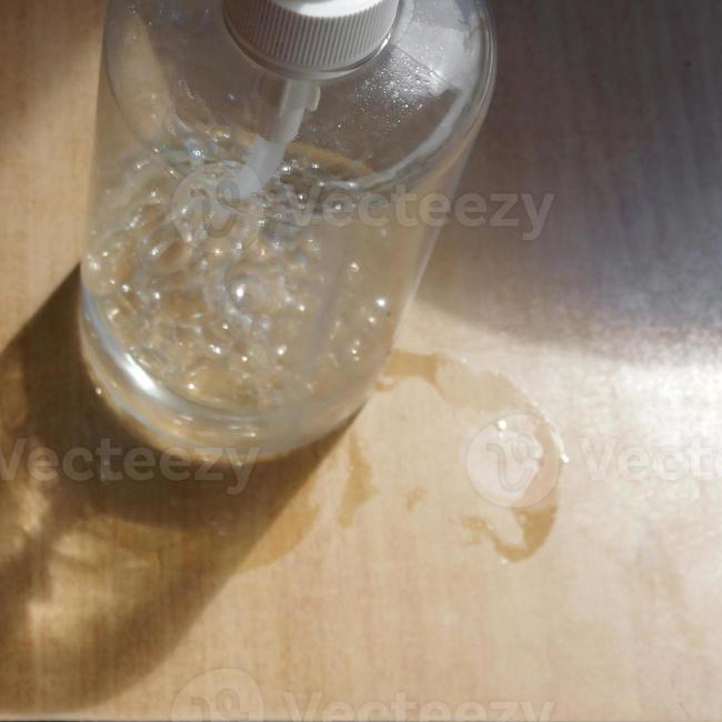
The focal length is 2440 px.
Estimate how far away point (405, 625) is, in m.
0.588
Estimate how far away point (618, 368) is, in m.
0.615
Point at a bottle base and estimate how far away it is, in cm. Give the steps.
Location: (196, 414)
Edges: (87, 369), (323, 438)
Span in the image = sqrt((323 - 87)^2 + (438 - 369)^2) = 246 px
Actual span: about 6.1 cm
Depth = focal length * actual span / span in the image = 2440 * 6.1 / 246 = 60.5 cm
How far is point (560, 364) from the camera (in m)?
0.616
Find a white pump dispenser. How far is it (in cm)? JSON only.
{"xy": [278, 139], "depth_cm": 55.2}
